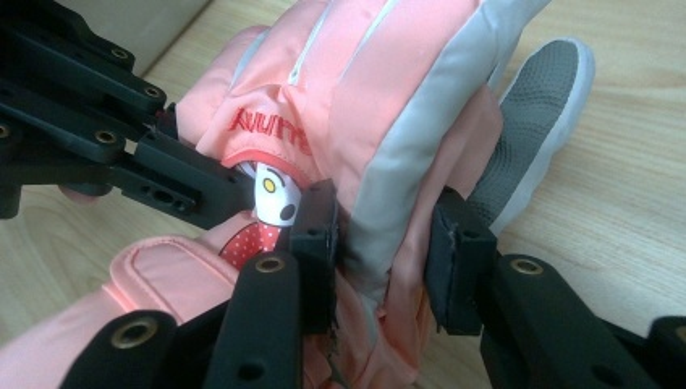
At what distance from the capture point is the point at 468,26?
0.070 metres

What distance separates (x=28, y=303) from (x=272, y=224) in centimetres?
20.4

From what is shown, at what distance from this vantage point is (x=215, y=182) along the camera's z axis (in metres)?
0.092

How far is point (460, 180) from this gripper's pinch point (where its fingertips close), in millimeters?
30

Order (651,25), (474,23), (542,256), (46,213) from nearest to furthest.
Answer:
(474,23) → (542,256) → (651,25) → (46,213)

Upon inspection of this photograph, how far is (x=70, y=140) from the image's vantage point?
0.302 feet

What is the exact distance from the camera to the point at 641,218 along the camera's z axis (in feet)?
0.432

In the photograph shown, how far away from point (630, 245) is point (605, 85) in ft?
0.247

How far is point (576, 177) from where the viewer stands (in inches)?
5.68

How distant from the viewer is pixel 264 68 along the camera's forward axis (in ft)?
0.299

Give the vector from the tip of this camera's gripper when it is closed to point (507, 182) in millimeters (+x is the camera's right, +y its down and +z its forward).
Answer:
(45, -10, 2)

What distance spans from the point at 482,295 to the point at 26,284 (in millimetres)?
252

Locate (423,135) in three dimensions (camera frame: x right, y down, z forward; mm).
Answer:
(17, -12, 74)

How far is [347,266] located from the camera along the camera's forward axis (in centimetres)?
8.8

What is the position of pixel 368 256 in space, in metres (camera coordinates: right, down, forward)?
(0.006, 0.015, 0.086)

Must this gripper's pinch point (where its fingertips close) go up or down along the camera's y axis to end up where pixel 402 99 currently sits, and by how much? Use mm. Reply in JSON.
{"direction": "up", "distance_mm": 26}

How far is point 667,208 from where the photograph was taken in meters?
0.131

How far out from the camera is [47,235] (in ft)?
0.705

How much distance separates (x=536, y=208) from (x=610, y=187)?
0.096ft

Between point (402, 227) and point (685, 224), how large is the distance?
0.389ft

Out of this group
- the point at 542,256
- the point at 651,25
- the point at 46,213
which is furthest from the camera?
the point at 46,213

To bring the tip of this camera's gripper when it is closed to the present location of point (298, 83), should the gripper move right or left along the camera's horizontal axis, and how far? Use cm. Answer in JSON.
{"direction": "left", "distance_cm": 2.0}

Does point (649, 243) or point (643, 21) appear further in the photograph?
point (643, 21)

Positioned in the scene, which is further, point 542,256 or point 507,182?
point 542,256

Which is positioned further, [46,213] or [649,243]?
[46,213]

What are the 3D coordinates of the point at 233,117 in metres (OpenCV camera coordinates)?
(-0.028, -0.019, 0.089)

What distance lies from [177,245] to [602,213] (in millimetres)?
151
